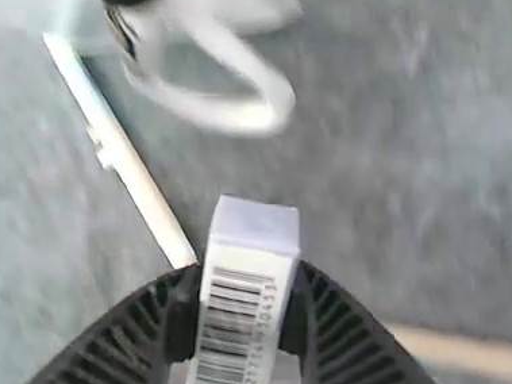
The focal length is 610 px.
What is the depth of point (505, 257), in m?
0.23
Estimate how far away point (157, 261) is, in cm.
27.6
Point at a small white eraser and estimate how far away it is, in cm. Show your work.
Location: (234, 350)
Endpoints: (196, 336), (276, 350)
Apparent size = √((276 − 196)² + (350 − 336)²) = 81 px
Real size ≈ 1.6 cm
Depth = focal length × real size / apparent size = 610 × 1.6 / 81 = 12.0 cm
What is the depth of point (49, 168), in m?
0.31
